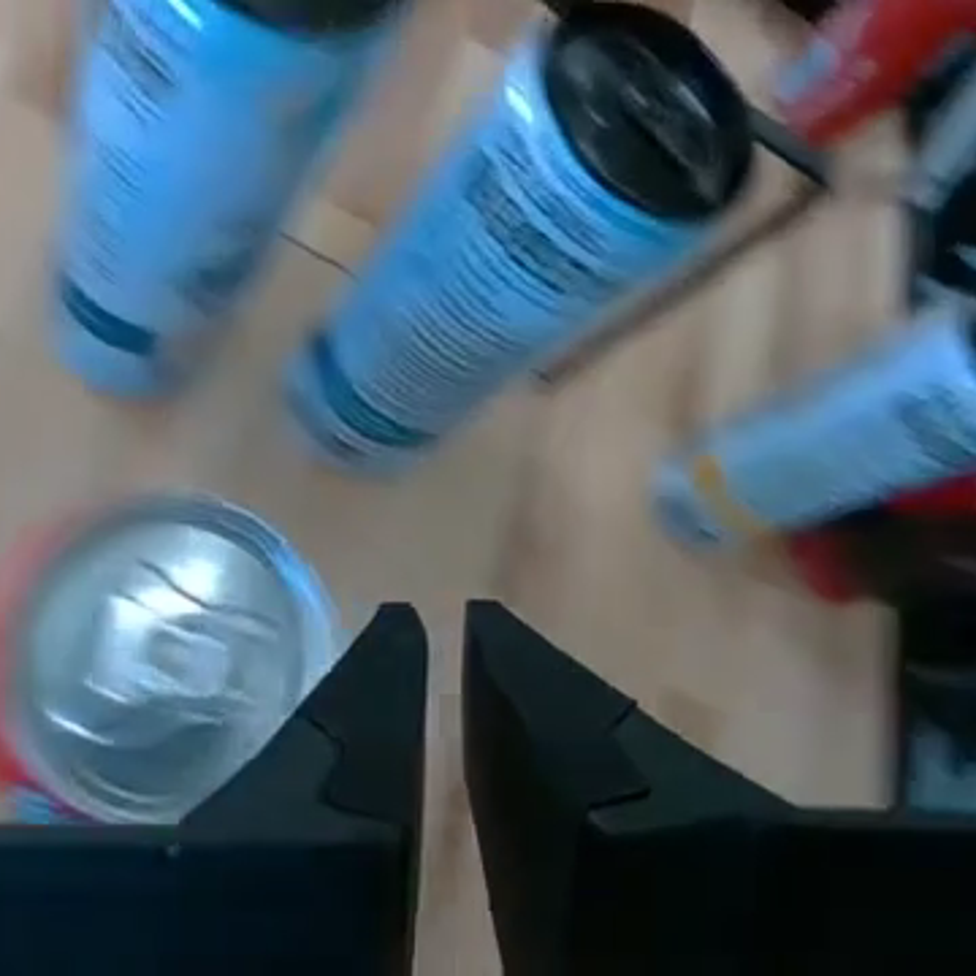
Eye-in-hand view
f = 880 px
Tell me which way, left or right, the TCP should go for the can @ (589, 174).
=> It's right for the can @ (589, 174).
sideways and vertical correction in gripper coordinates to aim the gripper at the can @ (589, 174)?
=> It's 0.034 metres right and 0.056 metres up in the gripper's frame.
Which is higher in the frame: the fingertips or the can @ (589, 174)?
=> In the frame, the can @ (589, 174) appears higher than the fingertips.
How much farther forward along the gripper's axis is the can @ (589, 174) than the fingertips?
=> Still 0.083 metres.
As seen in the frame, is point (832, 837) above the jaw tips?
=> No.
